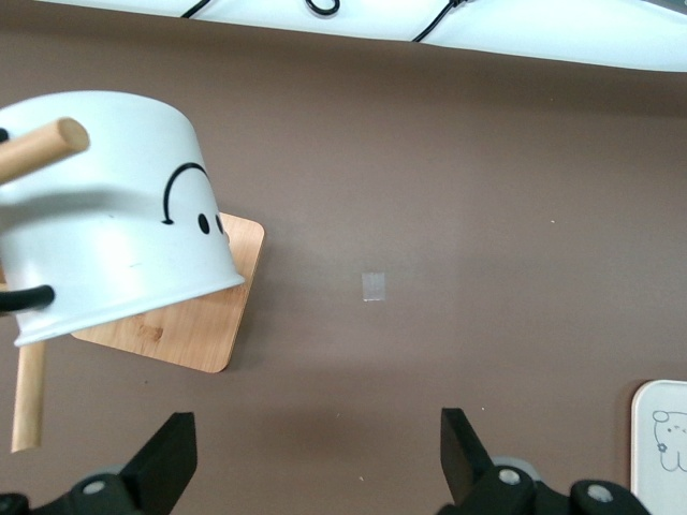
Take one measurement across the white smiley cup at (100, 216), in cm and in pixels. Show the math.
Physical size ≈ 8.7 cm
Endpoints: (65, 92), (129, 315)
Apparent size = sqrt((129 - 65)^2 + (315 - 92)^2) = 232 px
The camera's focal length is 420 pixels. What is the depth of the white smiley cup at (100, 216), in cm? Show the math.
Depth = focal length * physical size / apparent size = 420 * 8.7 / 232 = 15.7 cm
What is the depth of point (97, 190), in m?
0.153
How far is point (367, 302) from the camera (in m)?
0.444
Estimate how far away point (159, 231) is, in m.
0.163
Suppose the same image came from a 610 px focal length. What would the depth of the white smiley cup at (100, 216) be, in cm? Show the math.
Depth = focal length * physical size / apparent size = 610 * 8.7 / 232 = 22.9 cm
